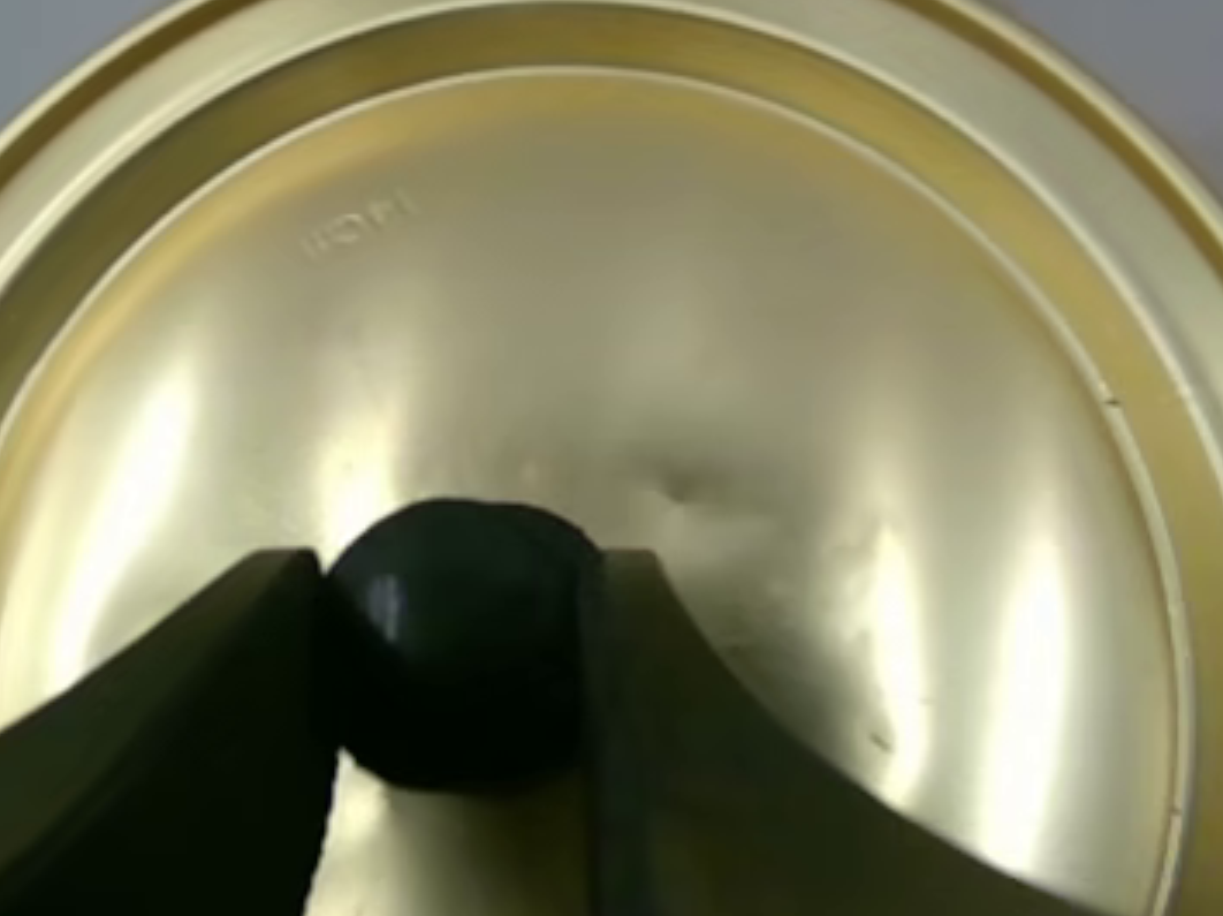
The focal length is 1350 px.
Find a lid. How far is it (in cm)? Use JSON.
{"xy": [678, 226], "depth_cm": 15.8}
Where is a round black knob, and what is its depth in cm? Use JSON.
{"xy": [454, 630], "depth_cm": 11.7}
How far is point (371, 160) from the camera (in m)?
0.166
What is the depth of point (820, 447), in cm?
14.8
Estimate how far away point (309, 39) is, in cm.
16.3
